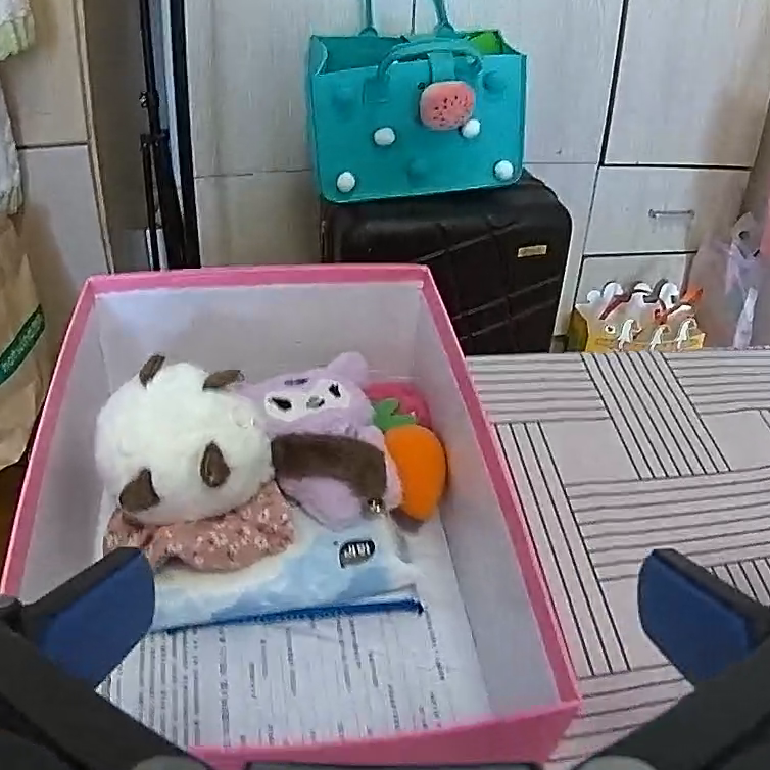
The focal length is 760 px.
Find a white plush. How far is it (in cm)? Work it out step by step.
Location: (171, 428)
Opposite edges: (100, 474), (253, 405)
Size in pixels = sqrt((253 - 100)^2 + (474 - 405)^2) = 168 px
Physical size: about 7.8 cm
Distance from the camera = focal length * physical size / size in pixels = 760 * 7.8 / 168 = 35.3 cm
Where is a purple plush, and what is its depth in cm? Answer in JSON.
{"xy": [307, 410], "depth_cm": 39.8}
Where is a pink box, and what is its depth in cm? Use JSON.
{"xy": [268, 322], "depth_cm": 45.5}
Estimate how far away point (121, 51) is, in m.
1.217
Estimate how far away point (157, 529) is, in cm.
34.3
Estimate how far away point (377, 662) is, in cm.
35.8
